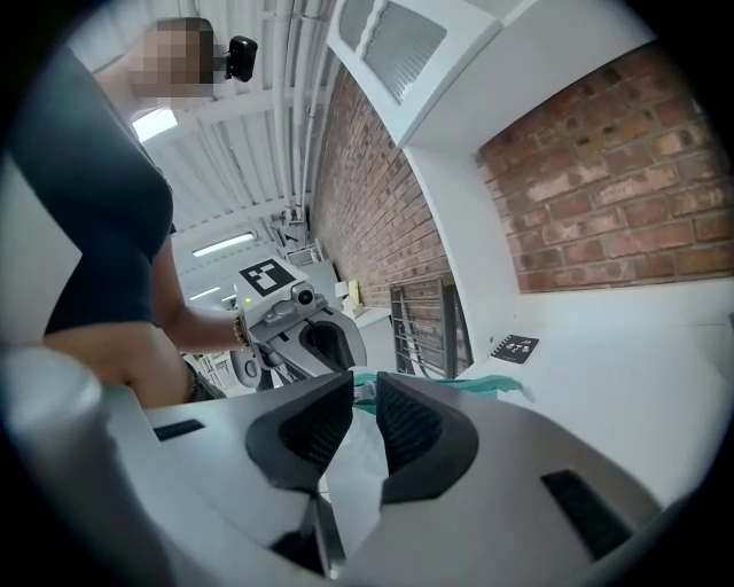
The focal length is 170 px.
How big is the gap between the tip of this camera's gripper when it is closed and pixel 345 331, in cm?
8.5

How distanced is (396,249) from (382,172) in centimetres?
45.9

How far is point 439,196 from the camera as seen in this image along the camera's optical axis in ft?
1.050

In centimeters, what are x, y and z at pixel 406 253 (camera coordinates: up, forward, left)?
(19.9, 96.2, -22.5)

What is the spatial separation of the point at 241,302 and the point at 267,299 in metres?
0.028

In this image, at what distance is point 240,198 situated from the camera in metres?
2.386

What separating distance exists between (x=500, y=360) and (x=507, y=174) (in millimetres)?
499

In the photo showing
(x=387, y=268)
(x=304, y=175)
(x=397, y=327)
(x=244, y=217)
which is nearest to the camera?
(x=397, y=327)

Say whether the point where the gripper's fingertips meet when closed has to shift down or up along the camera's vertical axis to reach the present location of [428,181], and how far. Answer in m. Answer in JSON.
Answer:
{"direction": "up", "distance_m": 0.274}

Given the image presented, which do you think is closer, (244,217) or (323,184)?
(323,184)

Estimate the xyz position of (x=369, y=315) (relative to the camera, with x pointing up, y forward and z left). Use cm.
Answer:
(-22.1, 140.5, -2.4)

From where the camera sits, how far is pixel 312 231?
3595mm

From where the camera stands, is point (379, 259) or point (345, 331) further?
point (379, 259)

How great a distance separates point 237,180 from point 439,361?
3.289m

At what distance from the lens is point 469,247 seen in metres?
0.337

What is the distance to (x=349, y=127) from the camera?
3.163 ft

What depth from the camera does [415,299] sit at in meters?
1.010

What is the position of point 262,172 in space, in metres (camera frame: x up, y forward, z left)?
(1.746, 2.078, 1.571)

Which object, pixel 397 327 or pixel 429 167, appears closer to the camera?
pixel 429 167

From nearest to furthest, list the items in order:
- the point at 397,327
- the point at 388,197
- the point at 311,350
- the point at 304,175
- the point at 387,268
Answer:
1. the point at 311,350
2. the point at 388,197
3. the point at 397,327
4. the point at 387,268
5. the point at 304,175

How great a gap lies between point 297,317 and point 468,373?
358 millimetres

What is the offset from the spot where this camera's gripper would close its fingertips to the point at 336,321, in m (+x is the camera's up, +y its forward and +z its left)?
(0.014, 0.095, 0.029)

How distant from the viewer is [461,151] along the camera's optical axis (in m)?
0.366

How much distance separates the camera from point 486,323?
342 millimetres

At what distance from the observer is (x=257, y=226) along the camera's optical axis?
331.1 centimetres

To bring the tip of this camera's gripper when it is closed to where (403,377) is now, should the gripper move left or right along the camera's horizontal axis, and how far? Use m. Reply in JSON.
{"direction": "right", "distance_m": 0.029}

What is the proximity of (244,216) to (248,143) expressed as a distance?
1.541 m
